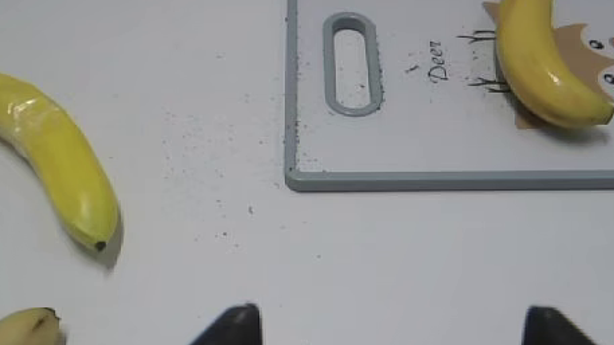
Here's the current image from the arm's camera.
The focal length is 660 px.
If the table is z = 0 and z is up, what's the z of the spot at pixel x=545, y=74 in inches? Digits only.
1.6
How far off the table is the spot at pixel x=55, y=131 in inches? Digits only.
1.3
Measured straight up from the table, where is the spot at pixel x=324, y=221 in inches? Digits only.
0.0
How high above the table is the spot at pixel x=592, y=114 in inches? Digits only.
1.3
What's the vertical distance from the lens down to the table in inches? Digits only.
12.9
